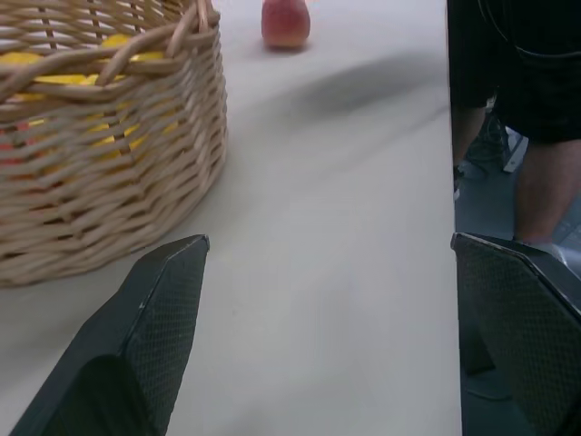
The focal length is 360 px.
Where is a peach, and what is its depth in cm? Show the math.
Location: (285, 21)
Opposite edges: (261, 25), (310, 25)
Apparent span = 310 - 261 = 49 px
Actual span: about 5.3 cm
Distance = focal length * actual span / apparent span = 360 * 5.3 / 49 = 38.9 cm
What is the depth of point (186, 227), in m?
0.21
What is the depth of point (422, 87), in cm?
36.0
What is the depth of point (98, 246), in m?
0.17
